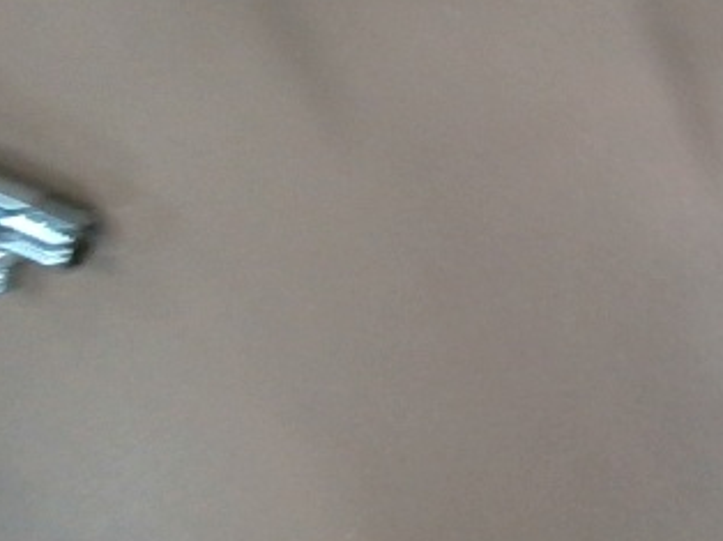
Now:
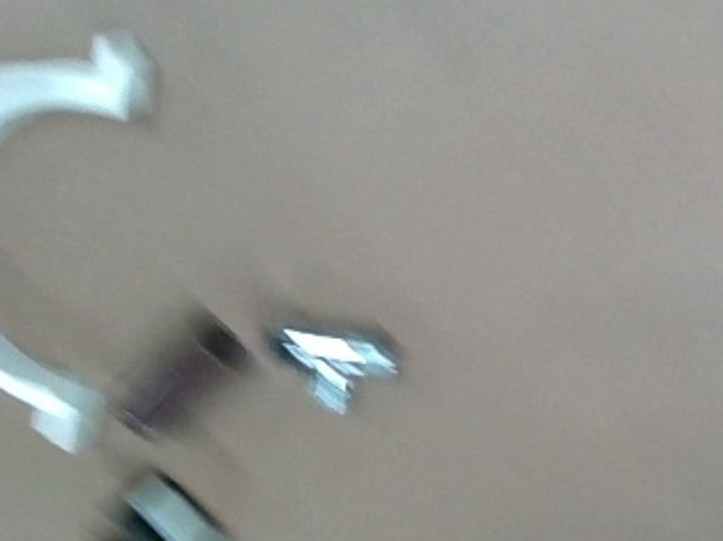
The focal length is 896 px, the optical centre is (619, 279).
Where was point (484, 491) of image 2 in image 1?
[224, 466]
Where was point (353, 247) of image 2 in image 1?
[29, 35]
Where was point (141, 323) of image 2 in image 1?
out of view
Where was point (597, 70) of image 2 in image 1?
out of view
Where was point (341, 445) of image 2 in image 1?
[8, 344]
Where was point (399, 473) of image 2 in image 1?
[96, 406]
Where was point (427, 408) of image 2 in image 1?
[143, 328]
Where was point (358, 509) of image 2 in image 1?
[33, 437]
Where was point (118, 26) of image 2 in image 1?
out of view
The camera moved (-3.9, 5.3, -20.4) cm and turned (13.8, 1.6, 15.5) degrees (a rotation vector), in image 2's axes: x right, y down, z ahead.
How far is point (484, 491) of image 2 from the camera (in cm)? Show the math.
Same point in image 1: (224, 466)
Lens distortion: small
With the camera's turn undone = (224, 466) rotated by (-13.8, -1.6, -15.5) degrees = (255, 829)
Shift in y = 829 - 491 = 338 px
Pixels from centre = 829 - 279 = 550 px
Depth = (focal length * move down - pixels from centre * move ahead) / shift = (896 * 5.3 - 550 * (-20.4)) / 338 = (4748.8 - (-11220)) / 338 = 15968.8 / 338 = 47.2 cm
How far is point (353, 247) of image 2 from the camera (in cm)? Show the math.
Same point in image 1: (29, 35)
Lens distortion: too large to triangulate
Depth ≈ 44.2 cm
